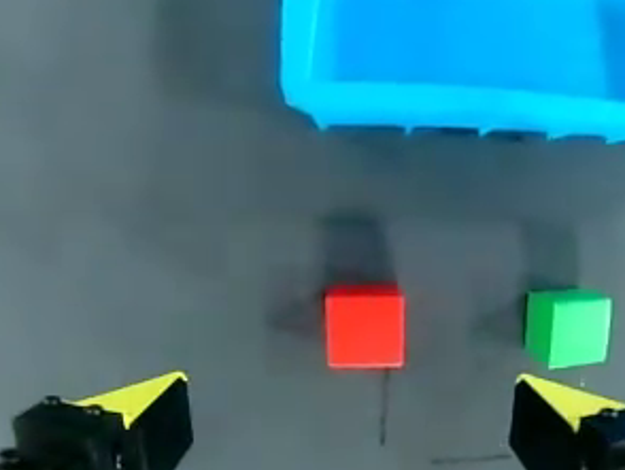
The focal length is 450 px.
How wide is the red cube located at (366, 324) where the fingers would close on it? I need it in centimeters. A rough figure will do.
about 3 cm
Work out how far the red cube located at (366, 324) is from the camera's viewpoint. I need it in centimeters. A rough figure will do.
about 17 cm
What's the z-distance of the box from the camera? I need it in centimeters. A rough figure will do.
about 13 cm
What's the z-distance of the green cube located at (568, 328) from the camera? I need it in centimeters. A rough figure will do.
about 17 cm
